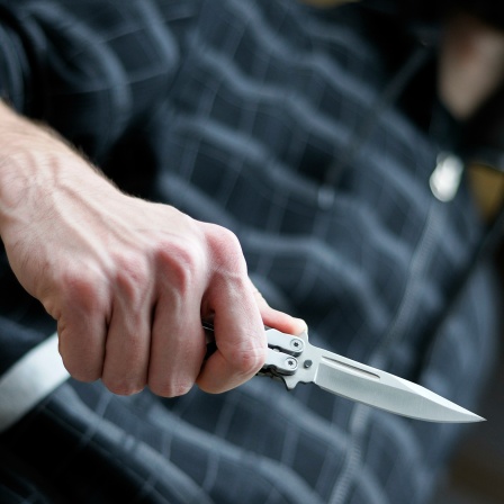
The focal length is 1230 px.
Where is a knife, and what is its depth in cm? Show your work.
Location: (350, 378)
Opposite edges: (204, 326), (478, 421)
Span in the image = sqrt((478 - 204)**2 + (421 - 326)**2) = 290 px
Actual span ~ 14.5 cm
Depth = focal length * actual span / span in the image = 1230 * 14.5 / 290 = 61.5 cm
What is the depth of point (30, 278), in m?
0.583
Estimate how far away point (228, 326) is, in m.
0.587
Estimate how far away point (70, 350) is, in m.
0.580
